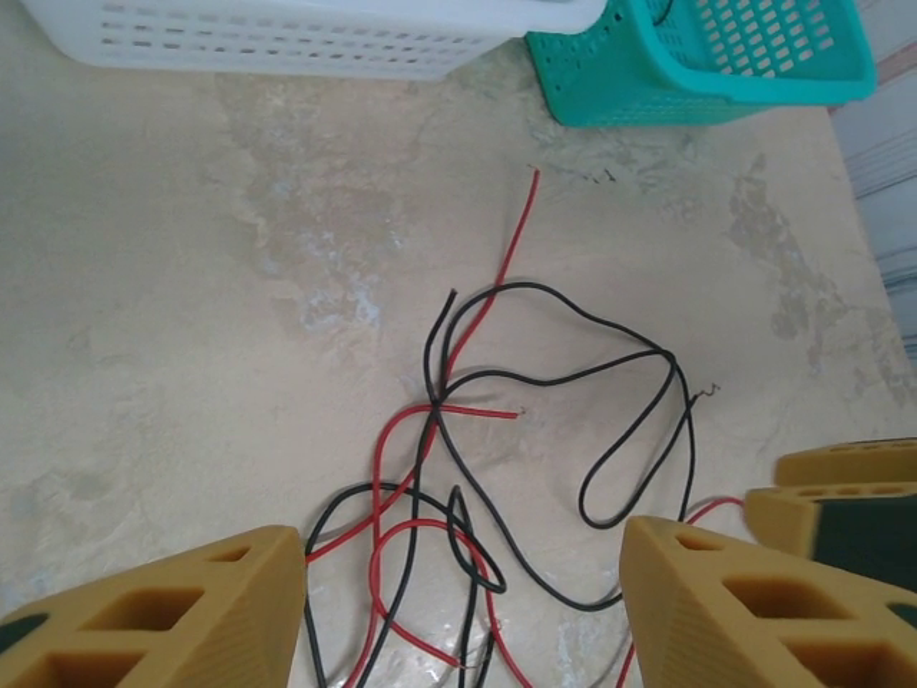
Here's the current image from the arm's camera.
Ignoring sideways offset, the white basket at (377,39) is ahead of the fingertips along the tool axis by 0.214 m.
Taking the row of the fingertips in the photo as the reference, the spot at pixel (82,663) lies below it.
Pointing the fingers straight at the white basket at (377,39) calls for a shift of 0.036 m to the left and 0.084 m up.
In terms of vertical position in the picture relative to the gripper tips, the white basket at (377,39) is further up.
